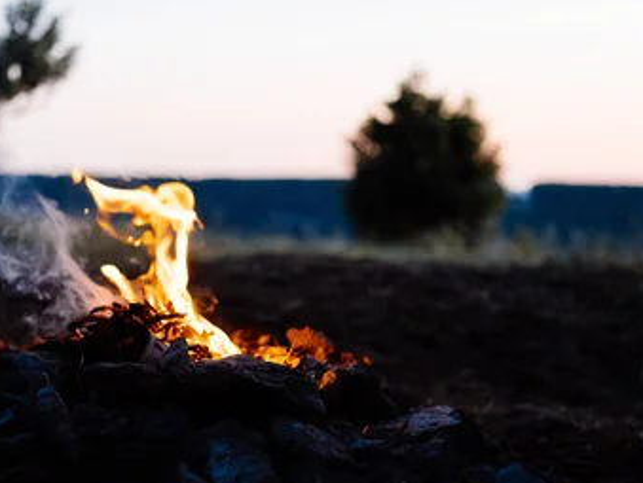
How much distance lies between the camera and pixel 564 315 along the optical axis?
13.4m

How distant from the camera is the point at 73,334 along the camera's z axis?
7179 millimetres

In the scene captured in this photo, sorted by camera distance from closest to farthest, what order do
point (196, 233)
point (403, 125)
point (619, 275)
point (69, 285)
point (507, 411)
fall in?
point (69, 285)
point (507, 411)
point (619, 275)
point (196, 233)
point (403, 125)

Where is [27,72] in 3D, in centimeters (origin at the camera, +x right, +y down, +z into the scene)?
(-510, -293, 2230)

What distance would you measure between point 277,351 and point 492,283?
6.88 meters

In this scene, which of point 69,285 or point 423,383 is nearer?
point 69,285

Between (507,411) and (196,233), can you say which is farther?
(196,233)

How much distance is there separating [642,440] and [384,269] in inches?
260

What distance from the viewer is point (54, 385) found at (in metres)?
6.48

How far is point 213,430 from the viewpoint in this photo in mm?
6249

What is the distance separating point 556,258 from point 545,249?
1.92 meters

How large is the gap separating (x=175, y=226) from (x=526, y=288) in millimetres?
7132

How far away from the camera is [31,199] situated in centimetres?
811

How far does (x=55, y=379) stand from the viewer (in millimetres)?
6585

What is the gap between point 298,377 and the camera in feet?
22.0

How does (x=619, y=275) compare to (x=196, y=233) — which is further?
(x=196, y=233)

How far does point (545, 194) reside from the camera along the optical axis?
143 ft

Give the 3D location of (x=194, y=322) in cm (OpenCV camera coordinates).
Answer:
(-74, 48, 756)

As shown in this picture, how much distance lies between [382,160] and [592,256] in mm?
7969

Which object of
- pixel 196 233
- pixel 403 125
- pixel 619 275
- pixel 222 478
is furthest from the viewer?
pixel 403 125

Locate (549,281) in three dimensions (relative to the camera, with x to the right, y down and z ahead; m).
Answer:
(2.51, 0.44, 14.61)

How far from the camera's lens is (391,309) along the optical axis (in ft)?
43.6

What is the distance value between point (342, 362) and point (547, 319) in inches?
215
